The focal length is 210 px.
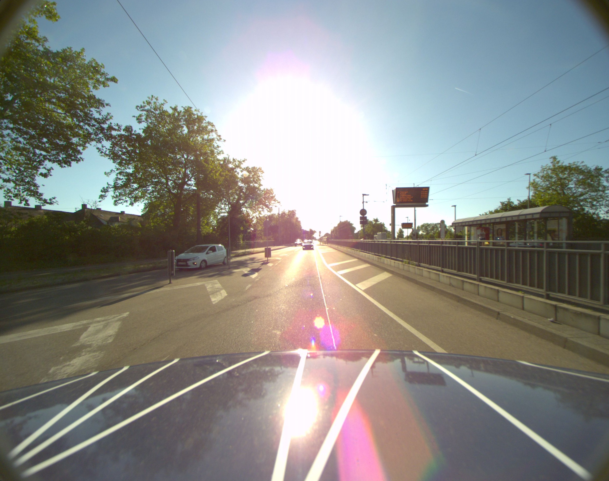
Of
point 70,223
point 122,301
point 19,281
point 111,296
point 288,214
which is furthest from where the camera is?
point 288,214

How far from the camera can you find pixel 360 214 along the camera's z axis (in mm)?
17167

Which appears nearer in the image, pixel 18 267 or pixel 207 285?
pixel 207 285

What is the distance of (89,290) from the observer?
8260 mm

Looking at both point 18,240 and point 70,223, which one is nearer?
point 18,240

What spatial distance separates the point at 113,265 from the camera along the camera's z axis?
15182mm

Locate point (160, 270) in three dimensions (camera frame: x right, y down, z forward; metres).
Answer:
(-9.16, 1.72, 13.45)

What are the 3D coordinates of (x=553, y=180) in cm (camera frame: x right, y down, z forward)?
(3072, -776, 2647)

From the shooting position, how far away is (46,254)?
13.0 m

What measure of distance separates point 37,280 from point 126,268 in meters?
3.48

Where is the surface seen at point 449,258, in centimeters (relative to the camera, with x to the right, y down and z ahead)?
(400, 43, 597)

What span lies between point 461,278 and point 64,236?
21.1 metres

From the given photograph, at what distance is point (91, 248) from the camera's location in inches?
600

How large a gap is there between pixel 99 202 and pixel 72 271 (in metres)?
7.77

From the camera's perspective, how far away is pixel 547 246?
14.2 m

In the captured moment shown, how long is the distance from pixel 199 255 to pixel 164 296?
6252 mm

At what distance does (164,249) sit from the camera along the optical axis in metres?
20.3

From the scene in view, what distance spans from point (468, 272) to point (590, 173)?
35.7 meters

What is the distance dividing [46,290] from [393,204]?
50.4ft

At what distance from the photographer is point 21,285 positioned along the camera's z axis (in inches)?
346

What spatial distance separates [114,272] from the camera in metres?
12.2

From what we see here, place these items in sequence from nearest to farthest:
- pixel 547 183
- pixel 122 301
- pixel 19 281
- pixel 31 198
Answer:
pixel 122 301, pixel 19 281, pixel 31 198, pixel 547 183

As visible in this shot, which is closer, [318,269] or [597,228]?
[318,269]
